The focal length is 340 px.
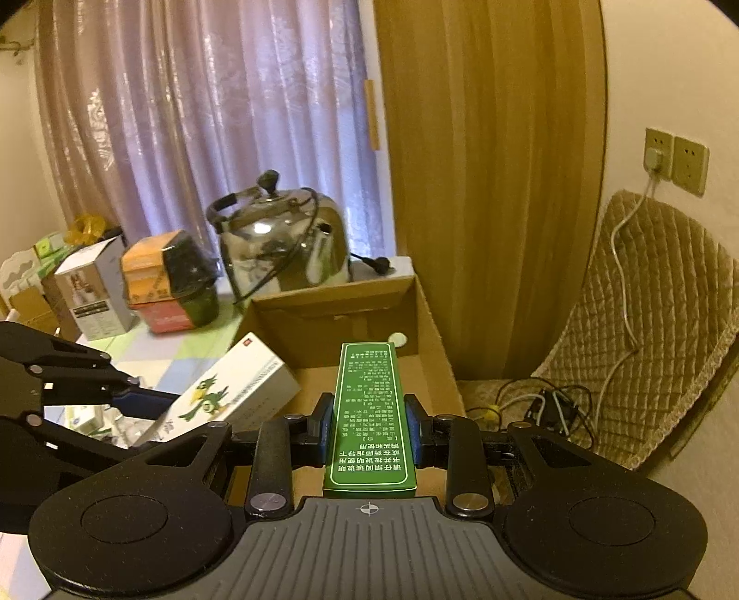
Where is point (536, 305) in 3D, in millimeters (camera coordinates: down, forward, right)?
(-38, 832, 438)

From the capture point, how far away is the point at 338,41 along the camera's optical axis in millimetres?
1056

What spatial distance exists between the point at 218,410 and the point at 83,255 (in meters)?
0.685

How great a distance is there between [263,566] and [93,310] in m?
0.779

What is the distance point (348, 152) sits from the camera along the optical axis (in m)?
1.357

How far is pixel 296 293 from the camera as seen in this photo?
1.365 ft

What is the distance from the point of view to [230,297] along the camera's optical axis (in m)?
0.683

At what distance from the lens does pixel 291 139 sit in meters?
1.315

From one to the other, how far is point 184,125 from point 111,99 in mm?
508

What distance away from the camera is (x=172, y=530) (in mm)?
43

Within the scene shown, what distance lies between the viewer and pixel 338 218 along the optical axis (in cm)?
53.7

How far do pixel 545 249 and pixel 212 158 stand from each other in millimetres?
1407

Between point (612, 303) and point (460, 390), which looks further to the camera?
point (460, 390)

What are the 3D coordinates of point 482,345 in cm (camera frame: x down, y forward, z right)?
(6.8, 90.4, 30.8)

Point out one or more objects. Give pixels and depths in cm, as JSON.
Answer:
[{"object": "quilted cushion", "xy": [656, 323], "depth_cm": 44.4}, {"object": "cardboard box", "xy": [430, 323], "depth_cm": 34.7}, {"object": "white carton", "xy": [93, 286], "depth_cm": 53.9}, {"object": "green medicine box", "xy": [368, 415], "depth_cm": 11.5}, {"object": "parrot box", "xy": [227, 392], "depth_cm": 17.0}]

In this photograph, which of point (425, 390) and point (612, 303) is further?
point (612, 303)

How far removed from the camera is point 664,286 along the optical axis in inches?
16.62

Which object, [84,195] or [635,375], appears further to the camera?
[84,195]
